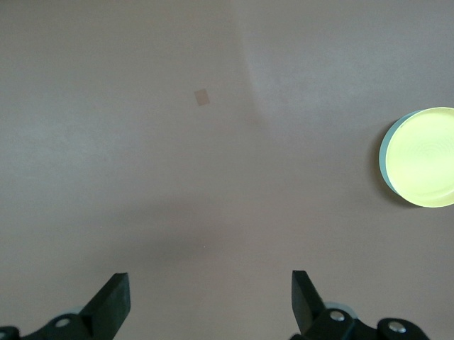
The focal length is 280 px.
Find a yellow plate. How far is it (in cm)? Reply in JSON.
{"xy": [416, 150], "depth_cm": 52.9}
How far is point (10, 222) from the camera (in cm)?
58.3
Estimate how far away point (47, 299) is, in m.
0.601
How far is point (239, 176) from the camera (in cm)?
55.2
